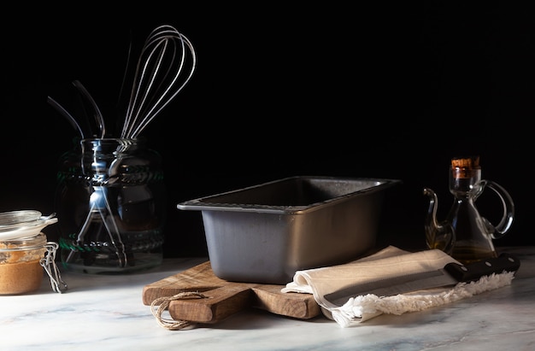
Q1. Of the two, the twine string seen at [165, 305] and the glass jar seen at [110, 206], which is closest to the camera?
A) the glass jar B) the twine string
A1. B

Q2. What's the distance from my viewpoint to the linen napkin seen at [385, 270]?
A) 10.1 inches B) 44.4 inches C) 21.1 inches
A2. B

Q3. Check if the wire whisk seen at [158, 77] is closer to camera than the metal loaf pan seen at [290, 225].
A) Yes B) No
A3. B

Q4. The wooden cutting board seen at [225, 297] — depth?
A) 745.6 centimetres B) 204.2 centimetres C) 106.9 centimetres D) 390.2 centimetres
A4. C

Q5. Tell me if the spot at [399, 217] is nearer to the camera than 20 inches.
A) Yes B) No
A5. B

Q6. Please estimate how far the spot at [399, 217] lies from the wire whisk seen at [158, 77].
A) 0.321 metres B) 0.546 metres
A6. A

